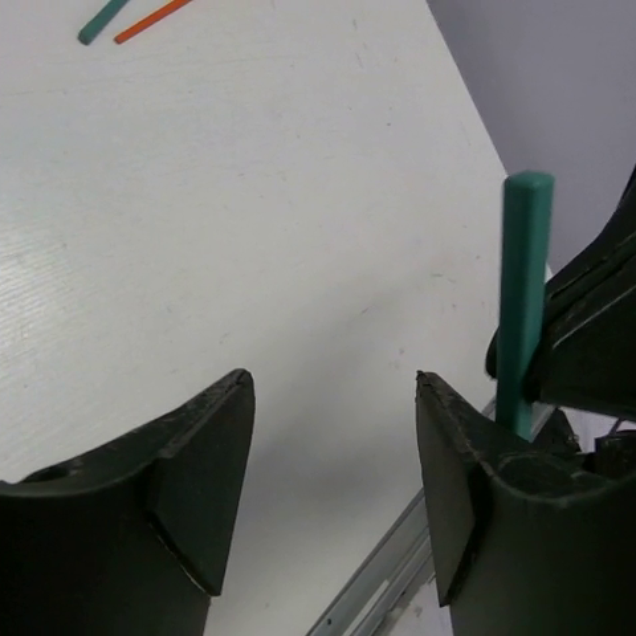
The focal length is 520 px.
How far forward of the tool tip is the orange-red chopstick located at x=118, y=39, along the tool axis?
28.4 cm
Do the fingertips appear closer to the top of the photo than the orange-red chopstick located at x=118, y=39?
no
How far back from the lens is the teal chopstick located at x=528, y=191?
8.6 cm
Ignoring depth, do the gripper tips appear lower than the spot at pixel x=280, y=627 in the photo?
no
